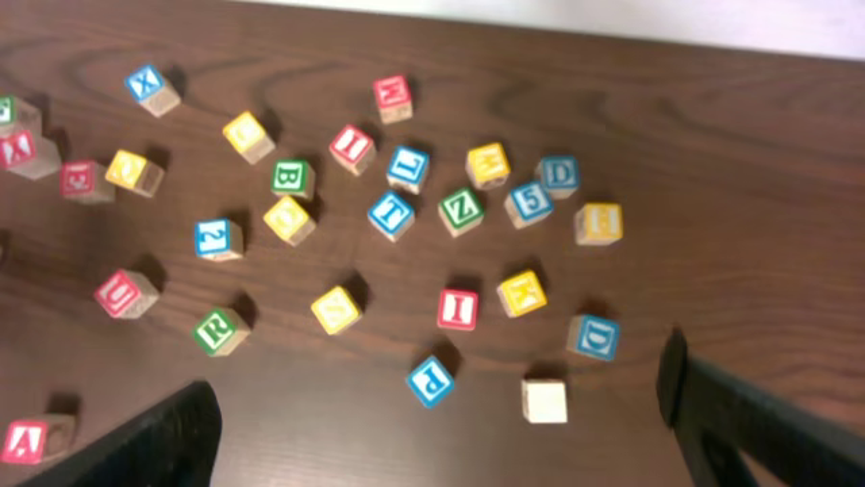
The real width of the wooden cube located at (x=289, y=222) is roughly 39 millimeters.
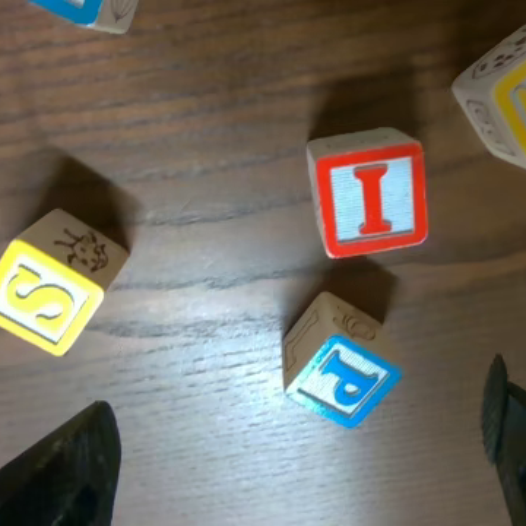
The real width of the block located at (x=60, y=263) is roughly 29 millimeters.
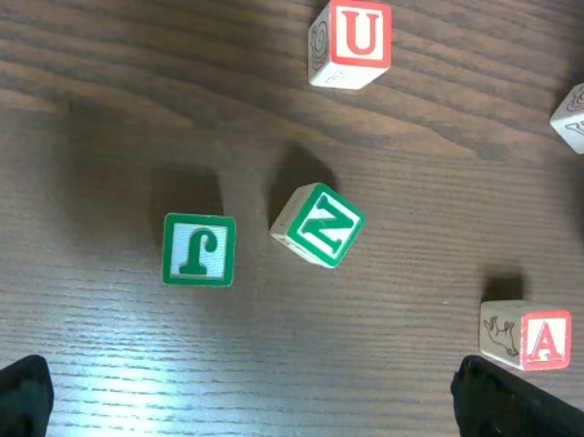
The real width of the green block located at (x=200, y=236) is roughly 29 millimeters.
